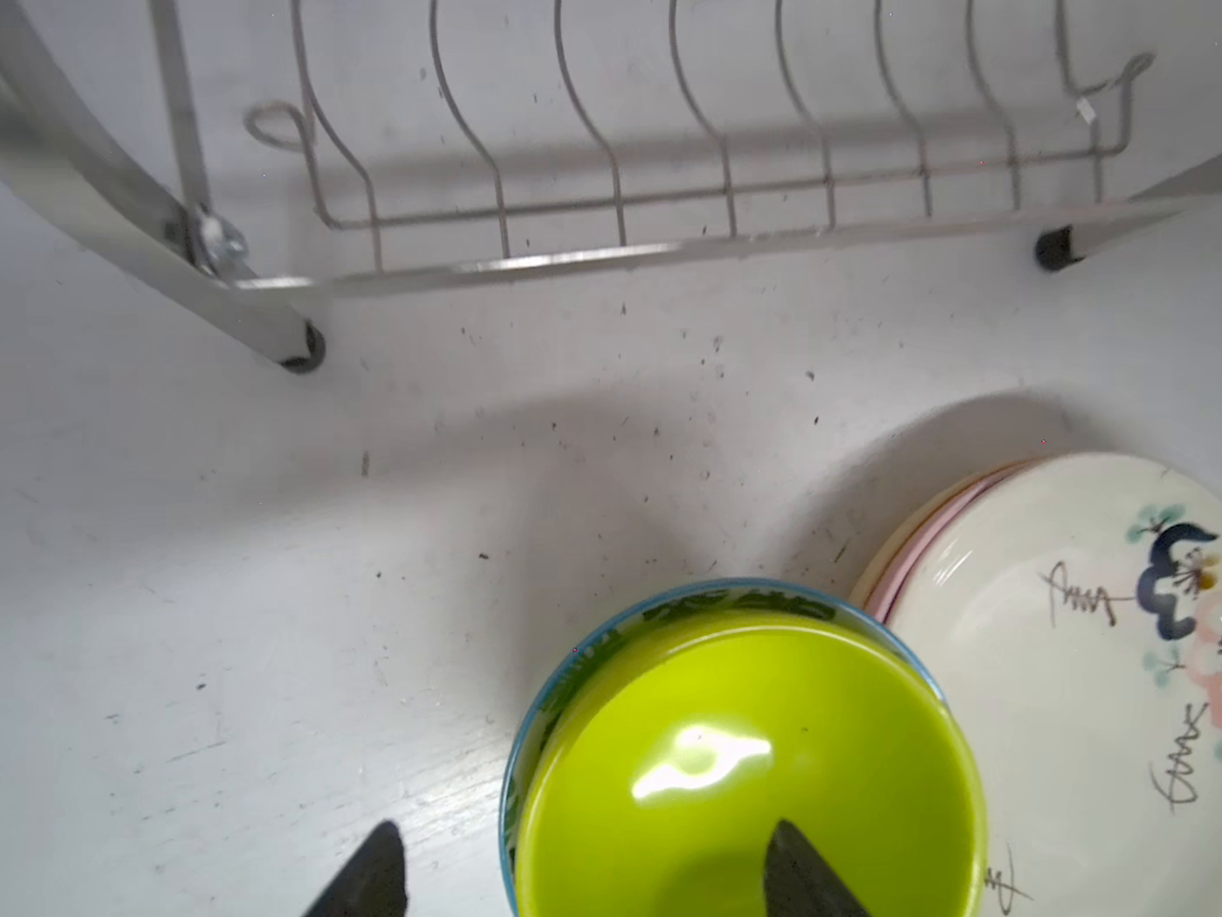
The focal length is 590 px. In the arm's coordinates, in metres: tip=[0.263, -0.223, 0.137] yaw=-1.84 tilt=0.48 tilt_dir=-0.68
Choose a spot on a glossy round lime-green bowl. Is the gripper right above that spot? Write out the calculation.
Glossy round lime-green bowl: pixel (653, 707)
Going straight down, the gripper lands at: (541, 747)
Gap right in the picture ≈ 0.034 m
Gap up in the picture ≈ -0.002 m
Picture right, in the arm's axes = (cos(yaw), sin(yaw)) = (cos(-1.84), sin(-1.84)) = (-0.266, -0.964)
Picture up, in the arm's axes = (-sin(yaw), cos(yaw)) = (0.964, -0.266)
Move = gap right × picture right + gap up × picture up = 0.034 × (-0.266, -0.964) + (-0.002) × (0.964, -0.266) = (-0.011, -0.032) m
Target = tip + move = (0.263, -0.223) + (-0.011, -0.032) = (0.252, -0.255) m
Length of the move = √((-0.011)² + (-0.032)²) = 0.034 m
Lined up (within 0.02 m)? 0.034 ≥ 0.02, so no
